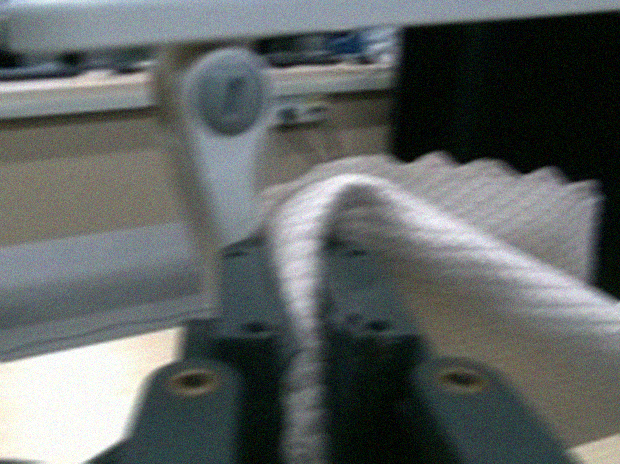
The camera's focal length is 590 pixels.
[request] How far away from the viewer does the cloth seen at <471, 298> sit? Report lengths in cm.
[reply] 12
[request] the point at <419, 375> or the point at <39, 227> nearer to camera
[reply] point at <419, 375>
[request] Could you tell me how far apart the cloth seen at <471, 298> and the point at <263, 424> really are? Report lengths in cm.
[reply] 6
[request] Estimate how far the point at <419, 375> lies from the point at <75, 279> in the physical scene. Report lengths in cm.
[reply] 225
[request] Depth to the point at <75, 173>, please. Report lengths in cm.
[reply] 158
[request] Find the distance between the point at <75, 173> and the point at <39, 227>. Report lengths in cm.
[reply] 19
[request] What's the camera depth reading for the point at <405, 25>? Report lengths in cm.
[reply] 11
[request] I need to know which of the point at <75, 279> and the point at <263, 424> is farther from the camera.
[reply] point at <75, 279>
